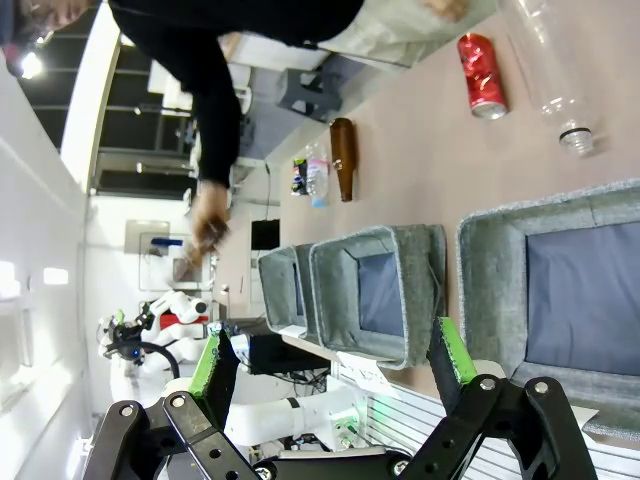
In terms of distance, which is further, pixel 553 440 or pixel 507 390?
pixel 507 390

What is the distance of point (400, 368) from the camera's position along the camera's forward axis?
50.3cm

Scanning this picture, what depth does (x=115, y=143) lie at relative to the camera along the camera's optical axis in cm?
531.2

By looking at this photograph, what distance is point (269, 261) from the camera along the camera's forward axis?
105.9 cm

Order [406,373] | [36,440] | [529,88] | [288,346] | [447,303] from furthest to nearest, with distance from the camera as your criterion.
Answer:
[36,440], [288,346], [406,373], [447,303], [529,88]

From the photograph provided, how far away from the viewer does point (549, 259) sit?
0.377m

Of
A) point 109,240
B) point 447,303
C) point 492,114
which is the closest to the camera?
point 492,114

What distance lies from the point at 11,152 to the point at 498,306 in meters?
3.489

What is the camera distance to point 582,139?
1.089 ft

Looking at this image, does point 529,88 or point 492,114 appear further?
point 492,114

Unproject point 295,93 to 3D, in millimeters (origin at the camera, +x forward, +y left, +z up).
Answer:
(2480, 182, 1113)

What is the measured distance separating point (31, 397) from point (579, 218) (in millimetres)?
3862

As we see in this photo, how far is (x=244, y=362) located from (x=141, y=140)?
16.729 ft

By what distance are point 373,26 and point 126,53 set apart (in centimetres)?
678.5

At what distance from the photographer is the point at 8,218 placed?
2.275 m

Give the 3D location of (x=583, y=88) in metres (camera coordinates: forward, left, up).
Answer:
(0.324, -0.314, 0.189)

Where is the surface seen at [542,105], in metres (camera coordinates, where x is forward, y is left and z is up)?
(0.382, -0.285, 0.182)

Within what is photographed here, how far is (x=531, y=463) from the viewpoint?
0.254ft

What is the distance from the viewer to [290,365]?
1918mm

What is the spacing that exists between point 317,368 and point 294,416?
42.66 inches

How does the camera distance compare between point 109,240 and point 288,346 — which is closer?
point 288,346

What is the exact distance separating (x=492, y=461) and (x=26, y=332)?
11.474 feet

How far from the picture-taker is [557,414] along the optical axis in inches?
2.98
